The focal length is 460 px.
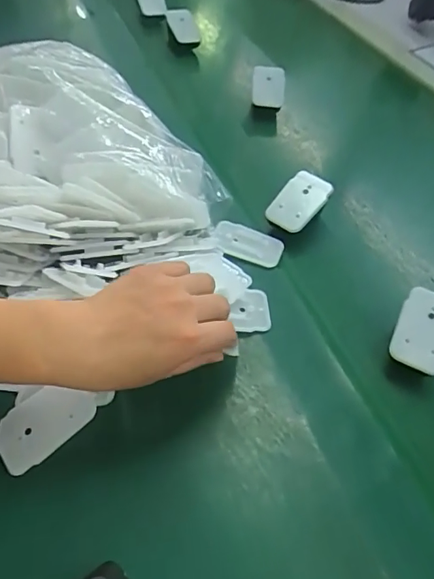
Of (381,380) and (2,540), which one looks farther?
(381,380)

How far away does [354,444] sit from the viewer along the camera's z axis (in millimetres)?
327

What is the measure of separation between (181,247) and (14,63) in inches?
9.34

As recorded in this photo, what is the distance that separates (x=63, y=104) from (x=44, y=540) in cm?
34.9

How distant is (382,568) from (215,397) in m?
0.153

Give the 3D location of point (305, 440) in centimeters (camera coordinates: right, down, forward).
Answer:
(6.3, 10.7, 32.7)

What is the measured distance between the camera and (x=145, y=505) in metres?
0.312

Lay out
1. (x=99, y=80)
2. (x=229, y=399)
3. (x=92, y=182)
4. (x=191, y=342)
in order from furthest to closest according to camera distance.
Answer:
(x=99, y=80) > (x=92, y=182) > (x=229, y=399) > (x=191, y=342)

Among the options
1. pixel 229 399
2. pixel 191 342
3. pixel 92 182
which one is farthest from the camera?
pixel 92 182

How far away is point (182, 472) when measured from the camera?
32.0 centimetres

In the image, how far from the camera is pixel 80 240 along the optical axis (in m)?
0.398

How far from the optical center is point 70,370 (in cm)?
27.2

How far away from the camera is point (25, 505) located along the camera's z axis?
0.304 metres

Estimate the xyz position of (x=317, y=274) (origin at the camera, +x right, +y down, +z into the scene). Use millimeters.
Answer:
(98, -15, 450)

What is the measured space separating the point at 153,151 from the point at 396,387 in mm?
281

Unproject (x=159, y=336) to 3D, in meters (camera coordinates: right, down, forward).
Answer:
(-0.035, 0.028, 0.278)

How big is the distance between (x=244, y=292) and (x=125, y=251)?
0.357ft

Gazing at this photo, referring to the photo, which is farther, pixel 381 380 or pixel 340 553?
pixel 381 380

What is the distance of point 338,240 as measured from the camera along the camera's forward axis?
1.552 ft

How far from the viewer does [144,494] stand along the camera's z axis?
31.4 cm

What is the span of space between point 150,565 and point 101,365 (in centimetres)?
14.1

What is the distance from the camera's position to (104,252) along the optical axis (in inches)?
15.78

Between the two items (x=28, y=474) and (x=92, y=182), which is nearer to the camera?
(x=28, y=474)
